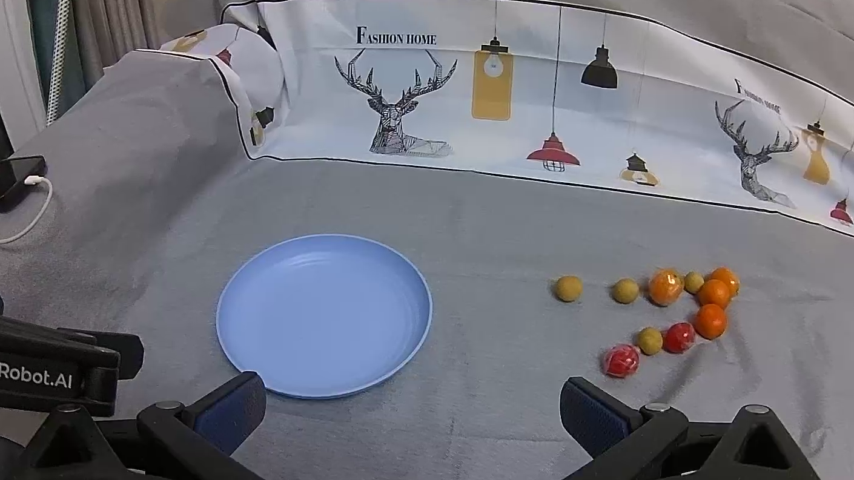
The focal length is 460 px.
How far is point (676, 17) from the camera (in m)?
0.54
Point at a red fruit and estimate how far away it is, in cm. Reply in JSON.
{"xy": [621, 360], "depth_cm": 37.7}
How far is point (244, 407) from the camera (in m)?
0.11
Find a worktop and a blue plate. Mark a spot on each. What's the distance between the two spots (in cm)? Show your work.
Worktop: at (479, 242), depth ≈ 52.2 cm
Blue plate: at (249, 315), depth ≈ 42.2 cm
Difference across the image ≈ 24.8 cm
Depth difference = 52.2 - 42.2 = 10.0 cm
Straight-line distance = √(difference across the image² + depth difference²) = √(24.8² + 10.0²) = 26.7 cm
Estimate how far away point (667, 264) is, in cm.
49.6
